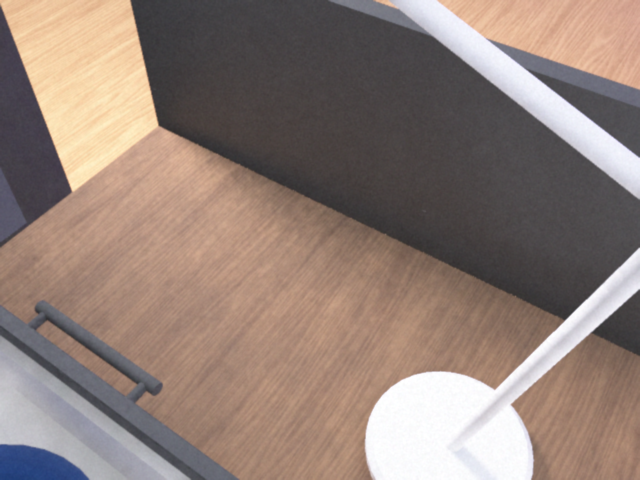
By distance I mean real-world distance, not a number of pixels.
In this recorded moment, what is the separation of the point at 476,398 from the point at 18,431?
354 mm

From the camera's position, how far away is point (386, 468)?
1.598 ft

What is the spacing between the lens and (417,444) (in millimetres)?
499

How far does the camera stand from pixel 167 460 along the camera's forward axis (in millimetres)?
404

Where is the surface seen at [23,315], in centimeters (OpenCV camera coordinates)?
(-26.5, 6.8, 59.6)

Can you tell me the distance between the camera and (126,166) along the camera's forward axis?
726mm

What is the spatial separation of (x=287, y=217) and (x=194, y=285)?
0.396 ft

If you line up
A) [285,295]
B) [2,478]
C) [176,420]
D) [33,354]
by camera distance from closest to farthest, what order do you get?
1. [33,354]
2. [2,478]
3. [176,420]
4. [285,295]

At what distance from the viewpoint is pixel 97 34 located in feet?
7.577

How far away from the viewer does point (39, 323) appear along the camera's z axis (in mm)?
509

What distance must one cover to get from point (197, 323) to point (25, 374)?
164 millimetres

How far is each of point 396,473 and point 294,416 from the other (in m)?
0.095

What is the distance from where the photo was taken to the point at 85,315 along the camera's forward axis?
1.957 feet

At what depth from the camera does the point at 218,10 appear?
1.993 ft

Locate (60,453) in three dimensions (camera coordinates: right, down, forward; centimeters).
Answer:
(-19.3, 15.9, 49.6)

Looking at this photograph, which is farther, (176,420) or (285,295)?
(285,295)

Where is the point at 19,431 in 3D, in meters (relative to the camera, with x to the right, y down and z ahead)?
(-0.229, 0.146, 0.507)

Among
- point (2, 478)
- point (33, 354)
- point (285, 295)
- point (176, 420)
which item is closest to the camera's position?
point (33, 354)

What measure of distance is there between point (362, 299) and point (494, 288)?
0.124m

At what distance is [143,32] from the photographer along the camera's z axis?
0.691 metres

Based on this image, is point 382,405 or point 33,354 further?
point 382,405

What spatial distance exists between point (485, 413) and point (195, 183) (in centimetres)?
40.5
